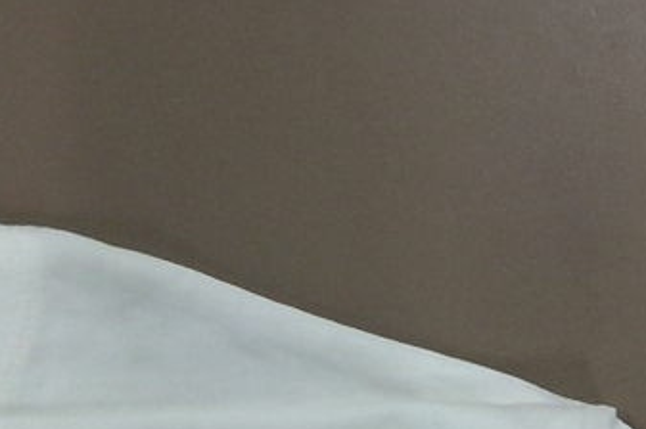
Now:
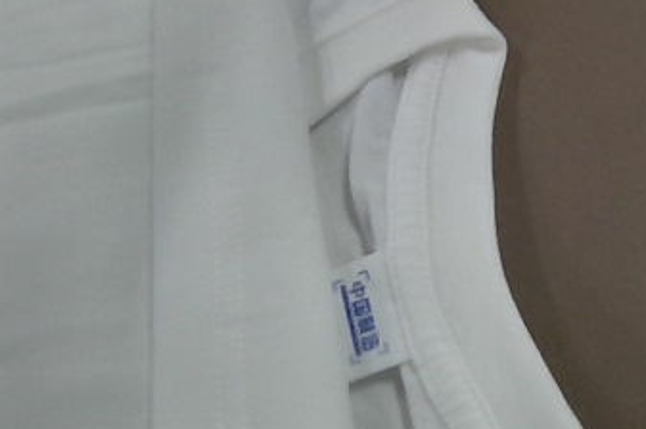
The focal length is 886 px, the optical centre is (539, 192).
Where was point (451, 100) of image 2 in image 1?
out of view
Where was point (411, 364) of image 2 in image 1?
out of view
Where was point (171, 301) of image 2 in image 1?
out of view
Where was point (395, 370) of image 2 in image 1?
out of view
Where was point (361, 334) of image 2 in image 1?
out of view
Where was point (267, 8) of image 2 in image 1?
out of view
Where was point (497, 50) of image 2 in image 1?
out of view
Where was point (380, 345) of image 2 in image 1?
out of view
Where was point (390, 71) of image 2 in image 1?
out of view
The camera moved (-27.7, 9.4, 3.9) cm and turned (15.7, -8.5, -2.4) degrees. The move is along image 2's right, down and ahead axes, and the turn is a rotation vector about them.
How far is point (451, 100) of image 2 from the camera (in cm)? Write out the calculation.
Same point in image 1: out of view, so can't triangulate
Estimated depth ≈ 24.4 cm
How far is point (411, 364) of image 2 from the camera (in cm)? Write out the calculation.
Same point in image 1: out of view, so can't triangulate
Estimated depth ≈ 21.2 cm
